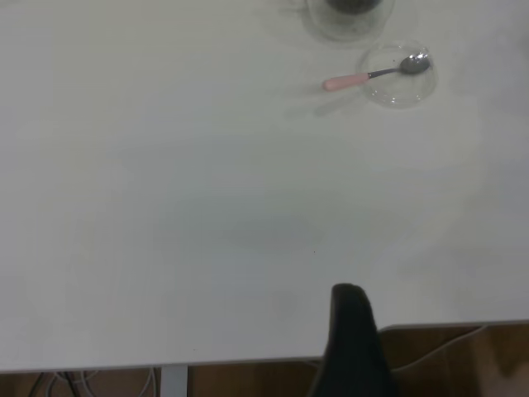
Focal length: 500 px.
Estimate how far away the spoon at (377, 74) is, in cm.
59.9
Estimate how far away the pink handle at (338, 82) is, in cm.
57.3
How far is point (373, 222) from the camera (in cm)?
50.5
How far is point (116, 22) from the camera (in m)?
0.615
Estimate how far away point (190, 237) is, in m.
0.498
